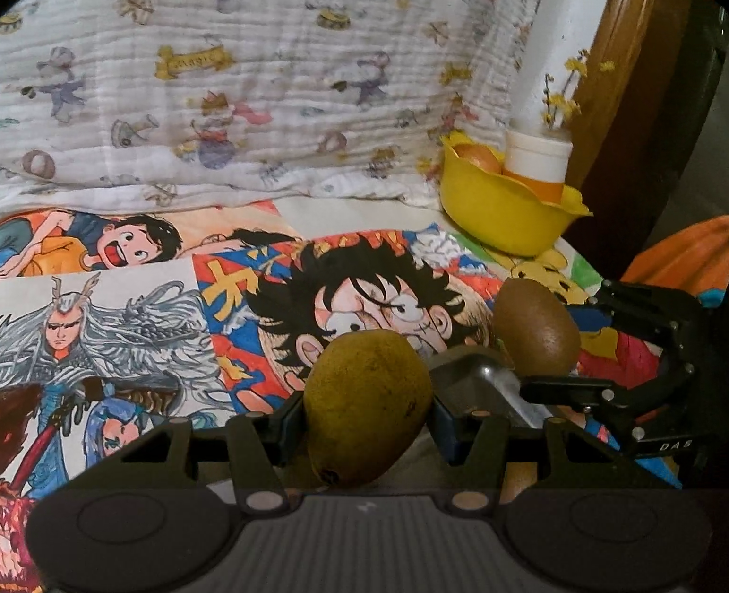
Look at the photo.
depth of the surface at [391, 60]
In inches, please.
Depth: 12.7 inches.

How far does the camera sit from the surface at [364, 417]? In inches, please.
Maybe 4.9 inches.

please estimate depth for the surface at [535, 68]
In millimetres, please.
Approximately 391 millimetres.

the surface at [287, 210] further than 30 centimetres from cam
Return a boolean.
True

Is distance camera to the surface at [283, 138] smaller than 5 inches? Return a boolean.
False

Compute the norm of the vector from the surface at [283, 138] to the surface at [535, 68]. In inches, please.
I'd say 15.0 inches.

